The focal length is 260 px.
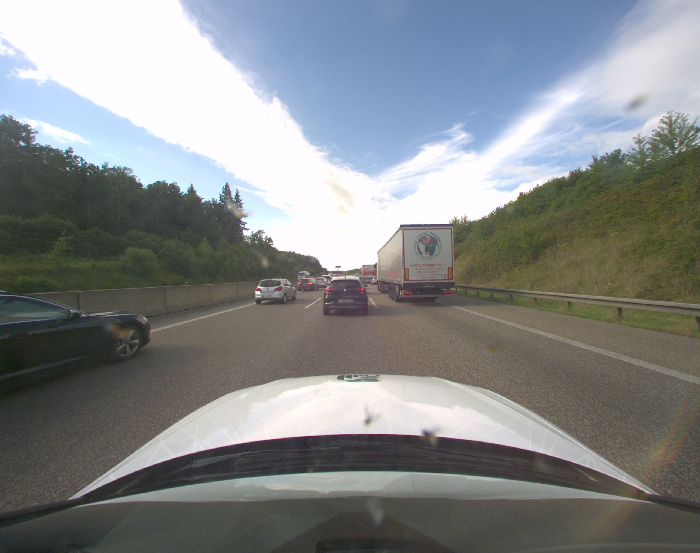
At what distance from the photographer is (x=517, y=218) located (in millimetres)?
40716

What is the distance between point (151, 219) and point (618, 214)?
95.6 meters

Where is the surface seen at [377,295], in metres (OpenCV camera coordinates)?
(1.74, 1.60, 20.42)

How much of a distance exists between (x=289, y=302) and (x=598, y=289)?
1642cm

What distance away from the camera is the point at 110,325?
4.69 metres

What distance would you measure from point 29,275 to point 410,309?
36066mm

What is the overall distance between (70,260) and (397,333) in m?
44.4

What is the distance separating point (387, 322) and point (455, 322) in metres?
2.20

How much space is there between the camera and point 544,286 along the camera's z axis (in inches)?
658

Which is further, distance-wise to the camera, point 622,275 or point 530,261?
point 530,261

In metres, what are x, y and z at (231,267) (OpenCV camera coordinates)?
(-30.68, -1.79, 65.30)

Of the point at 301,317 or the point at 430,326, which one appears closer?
the point at 430,326

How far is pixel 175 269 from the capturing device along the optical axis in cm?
4632

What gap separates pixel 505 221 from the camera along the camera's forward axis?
142 ft

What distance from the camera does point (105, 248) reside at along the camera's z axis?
42.2 metres

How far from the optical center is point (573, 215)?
23886 mm

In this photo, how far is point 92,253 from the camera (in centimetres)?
3888

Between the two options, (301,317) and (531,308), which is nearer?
(301,317)

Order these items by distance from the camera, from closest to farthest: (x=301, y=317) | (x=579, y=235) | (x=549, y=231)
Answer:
(x=301, y=317) → (x=579, y=235) → (x=549, y=231)

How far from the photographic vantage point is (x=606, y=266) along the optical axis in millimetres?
14632

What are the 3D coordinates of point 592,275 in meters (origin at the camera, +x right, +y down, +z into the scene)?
(13.02, 0.00, 14.34)

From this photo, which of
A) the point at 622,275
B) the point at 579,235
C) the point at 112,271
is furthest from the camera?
the point at 112,271

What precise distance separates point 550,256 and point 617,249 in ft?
16.4
